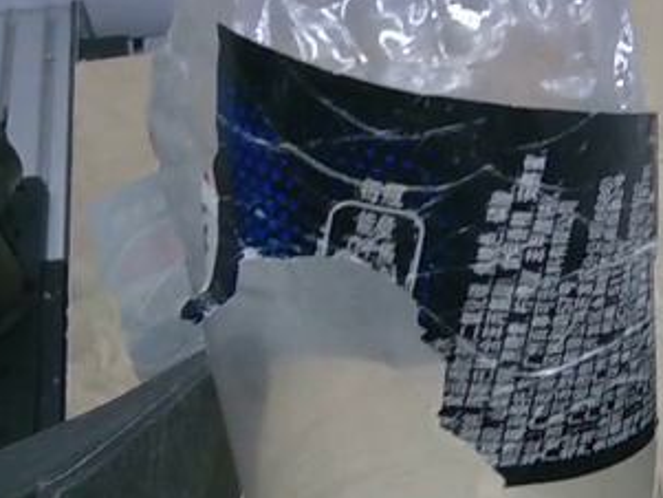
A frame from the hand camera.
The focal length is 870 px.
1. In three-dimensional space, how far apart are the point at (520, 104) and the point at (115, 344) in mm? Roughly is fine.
485 mm
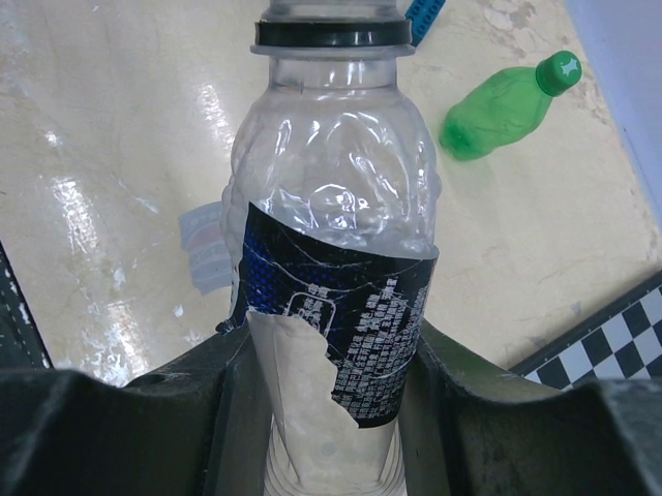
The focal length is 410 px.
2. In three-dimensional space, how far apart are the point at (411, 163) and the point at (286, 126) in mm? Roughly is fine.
25 mm
